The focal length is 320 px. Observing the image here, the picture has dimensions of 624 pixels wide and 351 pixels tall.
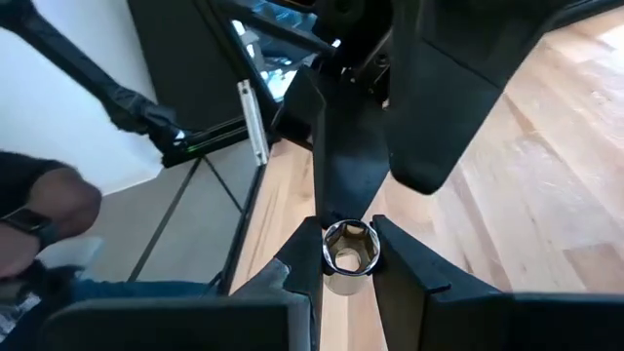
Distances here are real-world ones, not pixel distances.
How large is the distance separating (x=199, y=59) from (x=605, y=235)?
2592mm

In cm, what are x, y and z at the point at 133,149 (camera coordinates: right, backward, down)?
(-144.6, -246.1, -20.6)

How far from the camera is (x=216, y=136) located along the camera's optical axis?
0.667 m

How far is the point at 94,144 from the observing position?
2397mm

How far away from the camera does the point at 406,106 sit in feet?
0.242

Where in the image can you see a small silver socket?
(343, 255)

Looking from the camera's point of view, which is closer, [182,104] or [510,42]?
[510,42]

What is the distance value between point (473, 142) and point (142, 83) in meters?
2.826

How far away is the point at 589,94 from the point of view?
347 millimetres

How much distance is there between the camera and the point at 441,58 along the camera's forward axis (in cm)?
7.8

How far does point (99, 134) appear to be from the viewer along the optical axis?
233.6cm

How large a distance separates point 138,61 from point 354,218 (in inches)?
116.74

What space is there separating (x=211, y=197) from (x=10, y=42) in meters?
1.467

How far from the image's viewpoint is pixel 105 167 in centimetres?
255.0

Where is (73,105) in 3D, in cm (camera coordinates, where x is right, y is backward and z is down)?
(-169.2, -217.1, -48.6)

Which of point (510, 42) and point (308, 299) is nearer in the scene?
point (308, 299)

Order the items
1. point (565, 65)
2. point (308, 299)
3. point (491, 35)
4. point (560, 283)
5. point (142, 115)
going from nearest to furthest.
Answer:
point (308, 299)
point (491, 35)
point (560, 283)
point (565, 65)
point (142, 115)

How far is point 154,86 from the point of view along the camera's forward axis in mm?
2575
